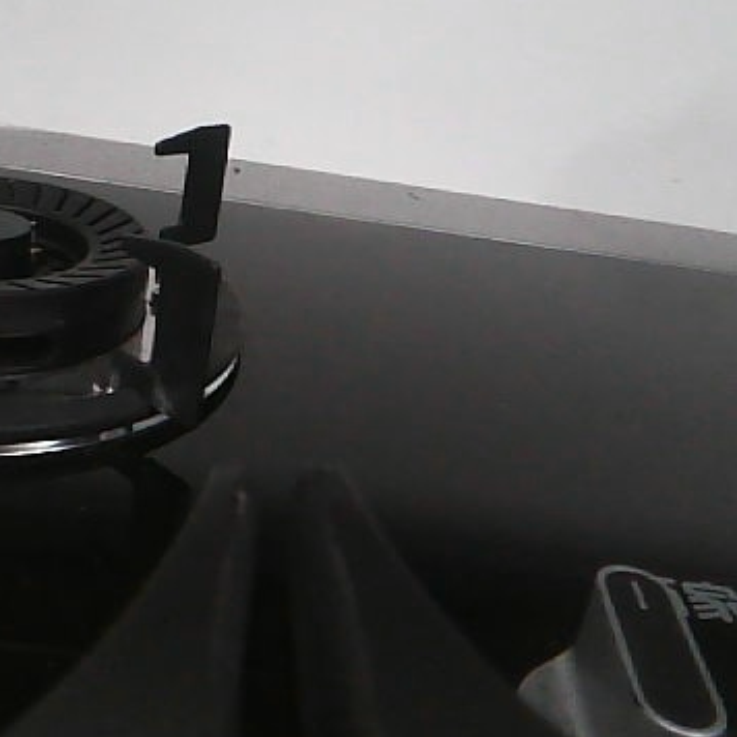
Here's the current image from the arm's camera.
Q: Lateral offset direction of the silver knob seen at column 632, row 694 relative to the TCP: left or right?
A: Right.
Q: gripper pushed 7 cm where it points... still short of the silver knob seen at column 632, row 694? Answer yes or no.
A: No.
